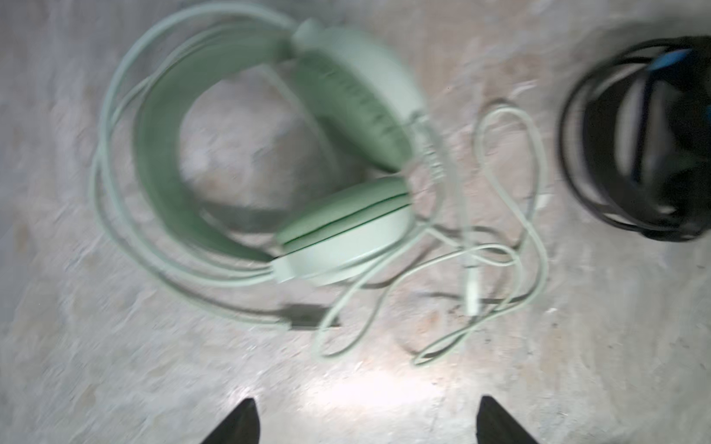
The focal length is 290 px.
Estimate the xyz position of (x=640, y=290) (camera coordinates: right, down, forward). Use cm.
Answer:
(33.2, 7.5, 32.1)

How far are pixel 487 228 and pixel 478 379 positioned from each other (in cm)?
14.9

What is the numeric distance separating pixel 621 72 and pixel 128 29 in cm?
45.3

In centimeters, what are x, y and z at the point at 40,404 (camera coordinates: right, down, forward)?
(-25.3, 13.8, 23.6)

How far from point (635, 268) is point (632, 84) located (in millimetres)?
188

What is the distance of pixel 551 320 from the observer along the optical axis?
0.304 metres

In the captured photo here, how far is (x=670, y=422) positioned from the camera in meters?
0.332

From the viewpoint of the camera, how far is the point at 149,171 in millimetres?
206

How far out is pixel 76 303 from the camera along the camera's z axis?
23.9cm

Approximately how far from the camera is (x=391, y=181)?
184 millimetres

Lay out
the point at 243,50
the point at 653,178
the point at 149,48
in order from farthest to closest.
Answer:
the point at 653,178 → the point at 149,48 → the point at 243,50

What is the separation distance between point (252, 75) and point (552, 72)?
0.290 metres

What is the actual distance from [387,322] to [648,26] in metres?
0.406

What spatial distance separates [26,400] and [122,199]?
0.168 meters

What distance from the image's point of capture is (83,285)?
0.239m

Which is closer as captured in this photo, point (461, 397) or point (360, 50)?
point (360, 50)

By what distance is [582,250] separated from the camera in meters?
0.308

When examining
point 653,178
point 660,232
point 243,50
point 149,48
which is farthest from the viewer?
point 653,178

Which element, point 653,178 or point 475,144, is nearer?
point 475,144

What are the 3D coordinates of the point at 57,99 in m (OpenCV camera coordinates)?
(-0.224, -0.085, 0.236)

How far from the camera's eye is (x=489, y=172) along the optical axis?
0.948 feet

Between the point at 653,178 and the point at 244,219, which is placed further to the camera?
the point at 653,178

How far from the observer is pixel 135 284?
245 millimetres
